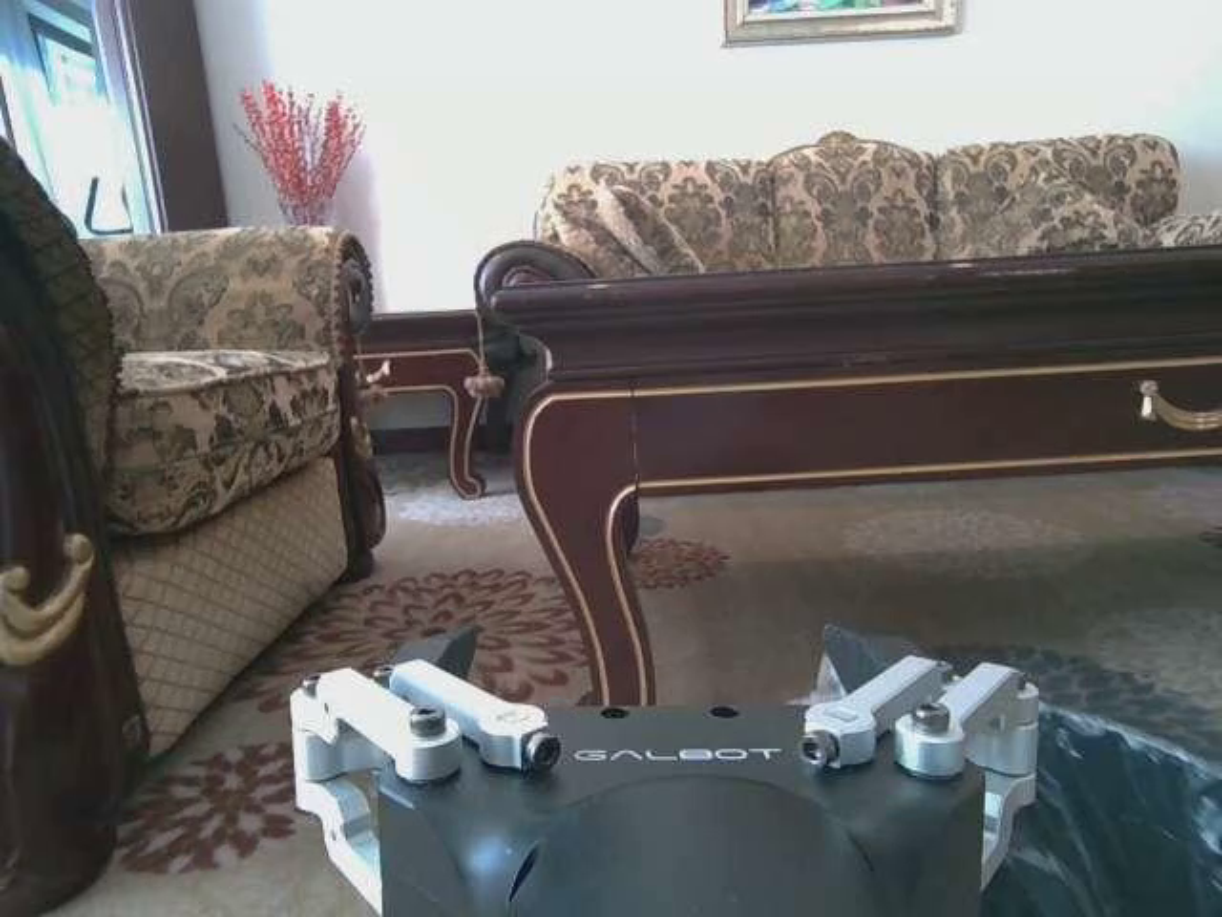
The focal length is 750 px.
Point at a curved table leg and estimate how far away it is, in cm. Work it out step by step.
Location: (575, 434)
Edges: (570, 394), (594, 693)
Apparent size = √((594 − 570)² + (693 − 394)²) = 300 px
True size ≈ 31.5 cm
Depth = focal length × true size ÷ apparent size = 750 × 31.5 ÷ 300 = 78.8 cm
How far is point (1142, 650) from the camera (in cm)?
98.7
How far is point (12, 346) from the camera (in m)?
0.590
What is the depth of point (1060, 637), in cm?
103.9
